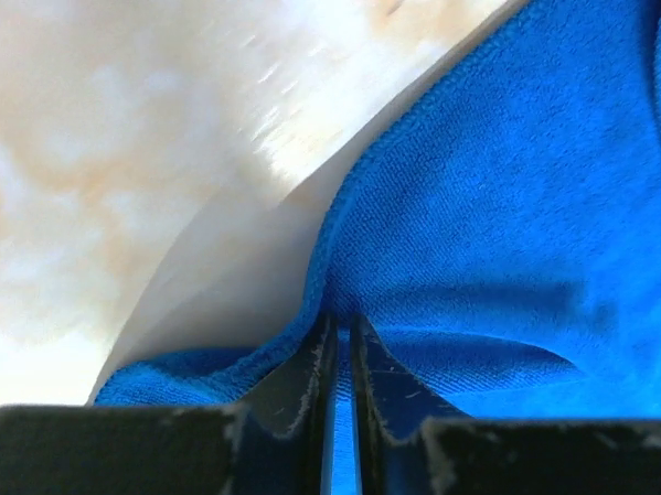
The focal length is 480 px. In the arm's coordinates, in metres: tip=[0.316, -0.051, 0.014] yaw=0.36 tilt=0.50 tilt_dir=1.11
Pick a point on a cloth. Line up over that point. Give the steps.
Cloth: pixel (534, 245)
Where the gripper would land: (338, 320)
Error right in the picture: about 0.074 m
Error up in the picture: about 0.014 m
Picture right, in the arm's axes = (cos(yaw), sin(yaw)) = (cos(0.36), sin(0.36)) = (0.936, 0.352)
Picture up, in the arm's axes = (-sin(yaw), cos(yaw)) = (-0.352, 0.936)
Move = error right * picture right + error up * picture up = 0.074 * (0.936, 0.352) + 0.014 * (-0.352, 0.936) = (0.064, 0.039) m
New position = tip + move = (0.316, -0.051) + (0.064, 0.039) = (0.380, -0.012) m
Length of the move = sqrt(0.064^2 + 0.039^2) = 0.075 m
Lined up before the move (within 0.02 m)? 0.075 >= 0.02, so no
